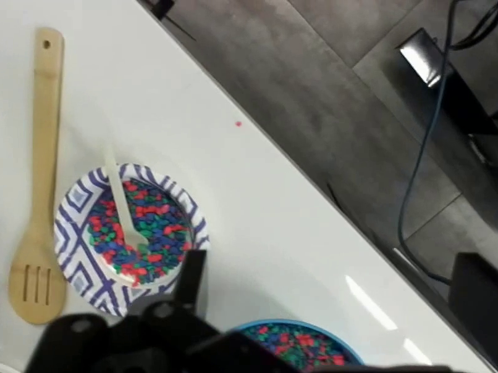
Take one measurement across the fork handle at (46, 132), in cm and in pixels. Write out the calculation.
Real size: about 18.5 cm
Endpoints: (44, 220), (49, 27)
Size in pixels = sqrt((49 - 44)^2 + (220 - 27)^2) = 193 px
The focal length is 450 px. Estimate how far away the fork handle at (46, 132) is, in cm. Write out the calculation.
Depth = focal length * real size / size in pixels = 450 * 18.5 / 193 = 43.1 cm
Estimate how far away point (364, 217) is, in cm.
129.0
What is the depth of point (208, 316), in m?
0.468
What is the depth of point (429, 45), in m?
1.071
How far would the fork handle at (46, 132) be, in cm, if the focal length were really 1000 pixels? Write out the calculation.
Depth = focal length * real size / size in pixels = 1000 * 18.5 / 193 = 95.9 cm
